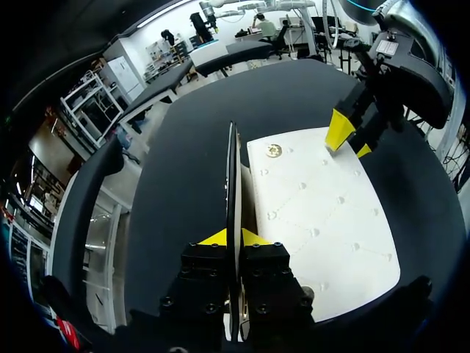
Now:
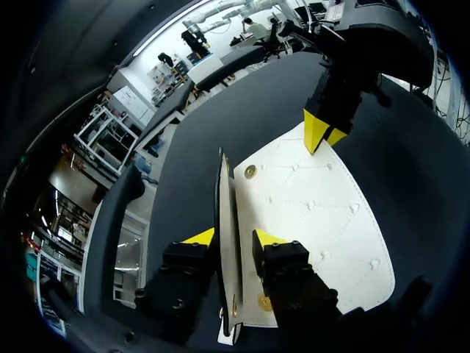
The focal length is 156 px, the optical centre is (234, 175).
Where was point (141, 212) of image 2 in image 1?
[113, 188]
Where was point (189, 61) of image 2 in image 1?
[190, 43]
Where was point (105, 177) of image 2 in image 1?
[83, 147]
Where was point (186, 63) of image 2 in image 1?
[187, 45]
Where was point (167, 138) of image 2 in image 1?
[151, 116]
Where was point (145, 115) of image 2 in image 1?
[133, 89]
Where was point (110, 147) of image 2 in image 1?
[93, 117]
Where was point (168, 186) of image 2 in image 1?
[156, 166]
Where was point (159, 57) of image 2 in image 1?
[162, 34]
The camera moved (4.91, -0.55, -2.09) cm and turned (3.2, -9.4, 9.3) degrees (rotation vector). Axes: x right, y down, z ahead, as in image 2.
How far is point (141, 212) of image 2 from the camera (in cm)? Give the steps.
Match in image 1: (113, 188)
Lens distortion: too large to triangulate
Depth by eye ≈ 220.5 cm
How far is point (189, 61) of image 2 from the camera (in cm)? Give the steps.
Match in image 1: (190, 43)
Lens distortion: too large to triangulate
Depth by eye ≈ 359.3 cm
